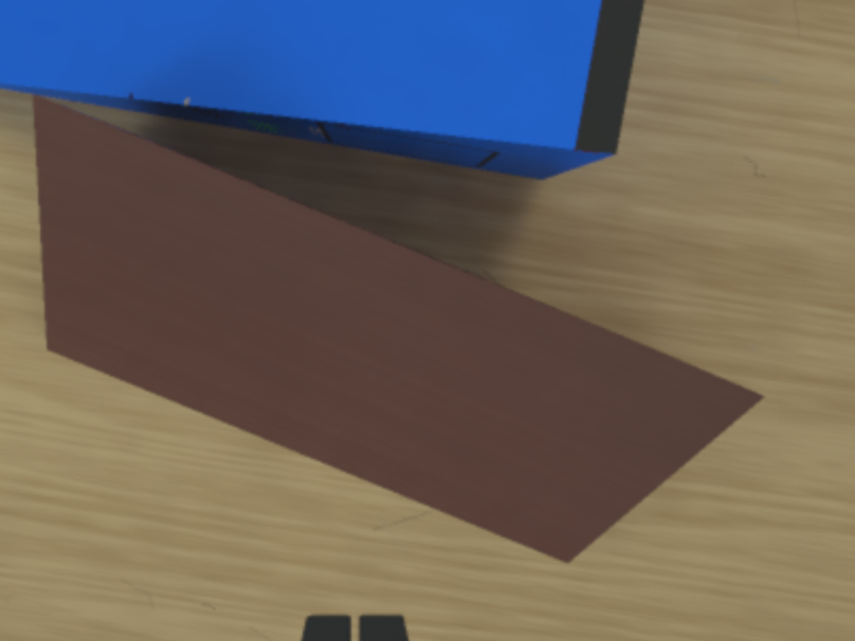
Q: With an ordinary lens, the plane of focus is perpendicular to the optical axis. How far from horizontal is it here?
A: 6 degrees.
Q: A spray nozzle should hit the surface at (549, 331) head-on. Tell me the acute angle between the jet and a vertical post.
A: 46 degrees.
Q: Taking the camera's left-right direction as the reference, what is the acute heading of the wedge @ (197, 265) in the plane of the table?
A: 23 degrees.
